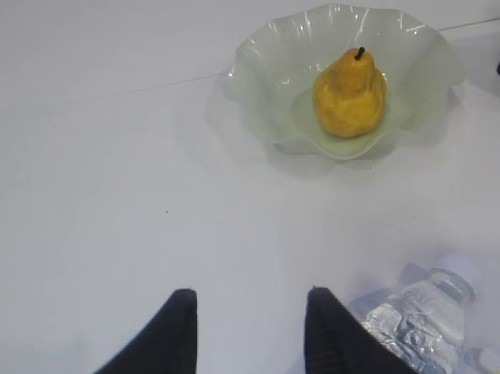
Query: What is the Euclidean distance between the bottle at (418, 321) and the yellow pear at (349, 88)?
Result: 210 mm.
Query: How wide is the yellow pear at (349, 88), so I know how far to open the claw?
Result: 67 mm.
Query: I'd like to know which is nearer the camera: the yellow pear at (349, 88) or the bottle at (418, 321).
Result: The bottle.
